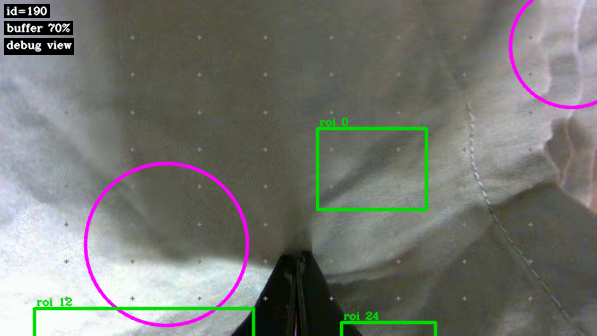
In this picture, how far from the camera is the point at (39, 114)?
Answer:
74 millimetres.
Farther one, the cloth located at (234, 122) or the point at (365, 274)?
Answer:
The point at (365, 274).
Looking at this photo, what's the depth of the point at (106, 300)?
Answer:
95 millimetres.
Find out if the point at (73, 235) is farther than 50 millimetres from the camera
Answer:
Yes.
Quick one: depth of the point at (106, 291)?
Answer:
94 millimetres.
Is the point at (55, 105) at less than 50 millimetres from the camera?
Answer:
No.
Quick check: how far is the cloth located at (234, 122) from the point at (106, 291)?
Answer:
67 millimetres.
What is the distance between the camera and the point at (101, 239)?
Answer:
88 millimetres.
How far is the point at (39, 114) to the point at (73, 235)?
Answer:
35 millimetres.
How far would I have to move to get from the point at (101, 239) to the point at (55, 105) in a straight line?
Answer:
39 millimetres.
